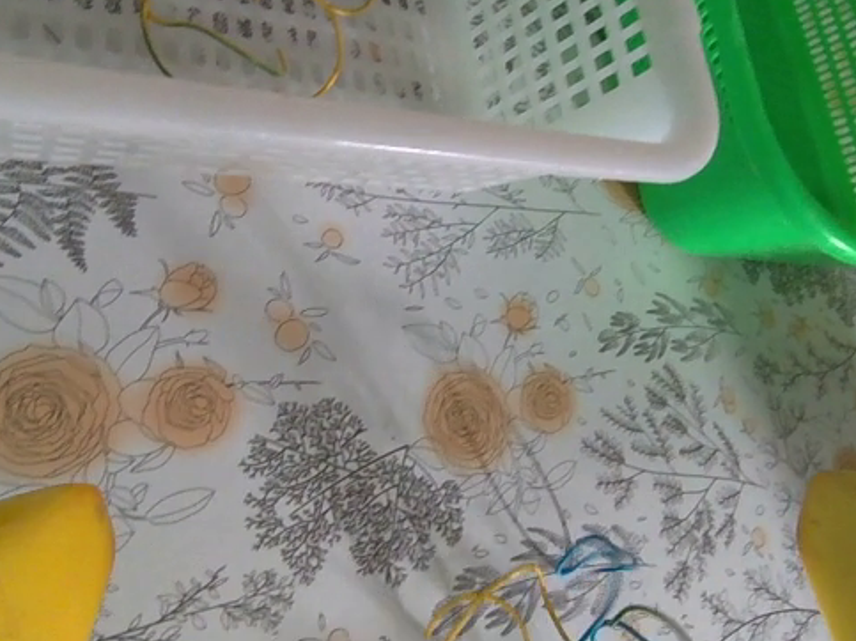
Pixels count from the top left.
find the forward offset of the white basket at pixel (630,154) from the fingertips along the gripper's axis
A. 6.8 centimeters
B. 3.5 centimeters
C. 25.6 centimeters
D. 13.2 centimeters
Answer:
D.
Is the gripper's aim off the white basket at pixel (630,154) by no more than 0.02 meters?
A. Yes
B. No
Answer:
B.
